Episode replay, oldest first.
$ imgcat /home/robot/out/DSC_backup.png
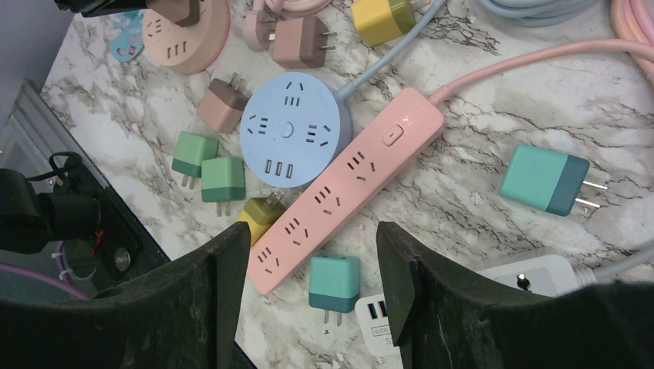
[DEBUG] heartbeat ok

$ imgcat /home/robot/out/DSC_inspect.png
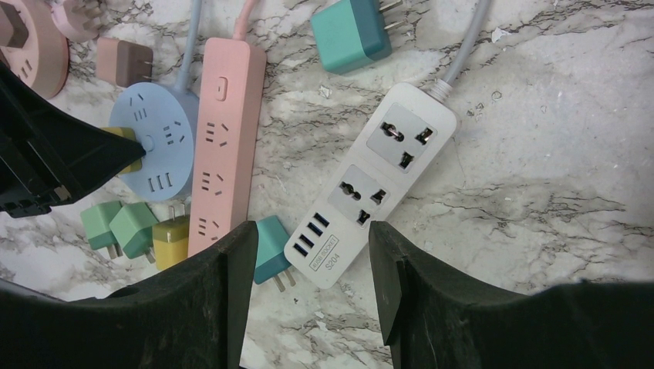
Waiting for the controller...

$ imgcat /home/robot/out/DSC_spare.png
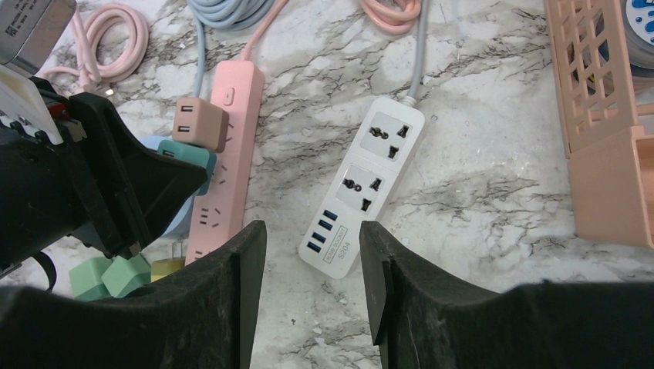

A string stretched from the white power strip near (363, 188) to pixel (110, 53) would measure 37.2 cm.
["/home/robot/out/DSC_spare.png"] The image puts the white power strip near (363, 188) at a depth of 28.3 cm.
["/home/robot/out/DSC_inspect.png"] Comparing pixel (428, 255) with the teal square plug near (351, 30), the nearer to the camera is pixel (428, 255).
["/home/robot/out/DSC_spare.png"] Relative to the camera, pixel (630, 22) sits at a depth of 20.4 cm.
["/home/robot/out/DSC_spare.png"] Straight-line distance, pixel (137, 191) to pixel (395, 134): 19.6 cm.
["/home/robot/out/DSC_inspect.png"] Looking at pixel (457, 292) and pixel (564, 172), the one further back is pixel (564, 172).
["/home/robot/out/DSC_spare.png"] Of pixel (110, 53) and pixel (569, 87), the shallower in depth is pixel (569, 87).
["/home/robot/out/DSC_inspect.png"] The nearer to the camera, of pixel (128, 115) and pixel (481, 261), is pixel (481, 261).
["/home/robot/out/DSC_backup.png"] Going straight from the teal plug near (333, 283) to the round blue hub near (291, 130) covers 14.1 cm.
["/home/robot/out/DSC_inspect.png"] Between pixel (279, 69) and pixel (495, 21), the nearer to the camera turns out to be pixel (495, 21).
